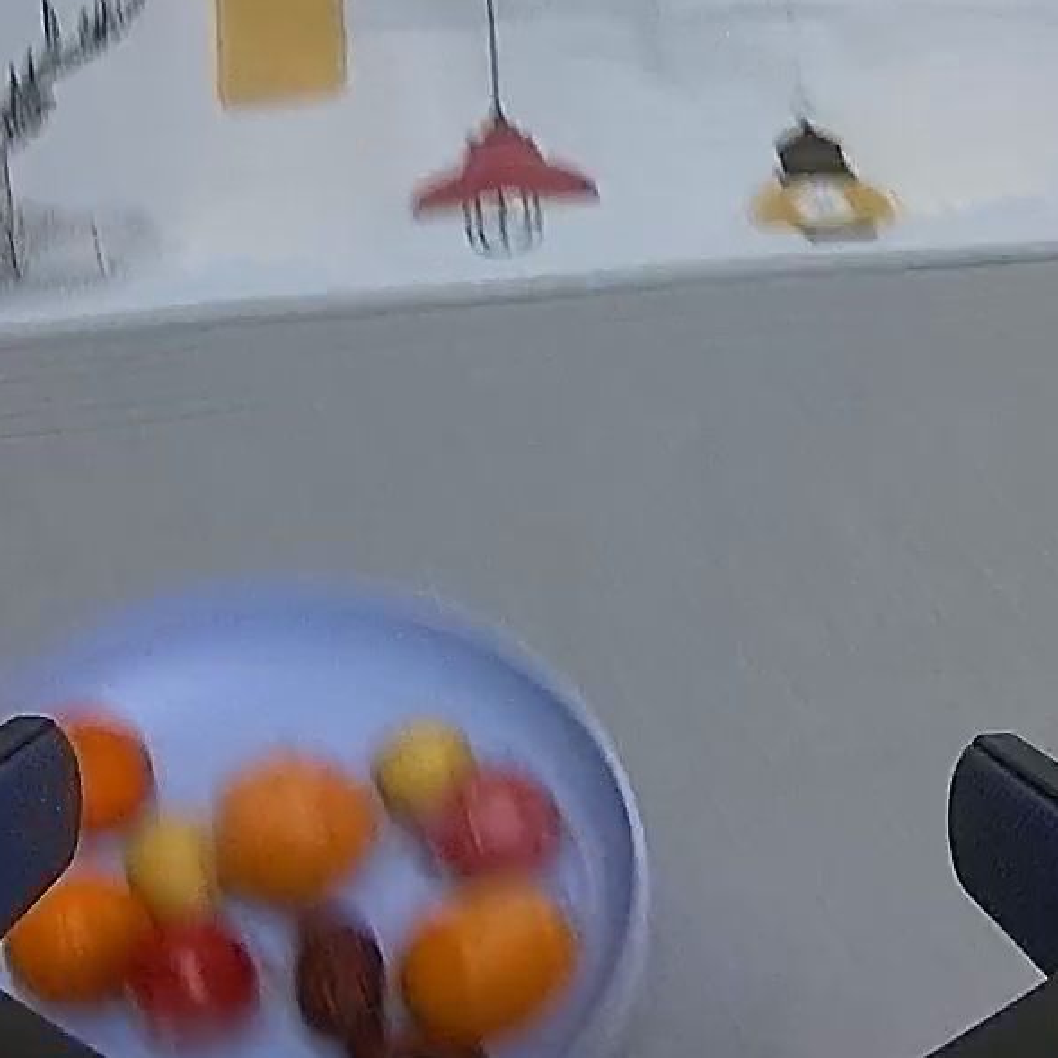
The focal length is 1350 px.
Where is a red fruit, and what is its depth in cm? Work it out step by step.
Location: (493, 828)
Opposite edges: (454, 873), (540, 787)
Size in the image = sqrt((540 - 454)^2 + (873 - 787)^2) = 122 px
True size ≈ 3.0 cm
Depth = focal length * true size / size in the image = 1350 * 3.0 / 122 = 33.2 cm
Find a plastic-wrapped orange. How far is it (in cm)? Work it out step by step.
Location: (293, 828)
Opposite edges: (218, 808), (365, 850)
Size in the image = sqrt((365 - 218)^2 + (850 - 808)^2) = 153 px
True size ≈ 3.7 cm
Depth = focal length * true size / size in the image = 1350 * 3.7 / 153 = 32.6 cm
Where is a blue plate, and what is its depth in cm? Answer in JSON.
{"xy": [273, 665], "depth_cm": 37.8}
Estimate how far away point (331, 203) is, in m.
0.587
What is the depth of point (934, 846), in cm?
32.0
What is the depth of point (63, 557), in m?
0.438
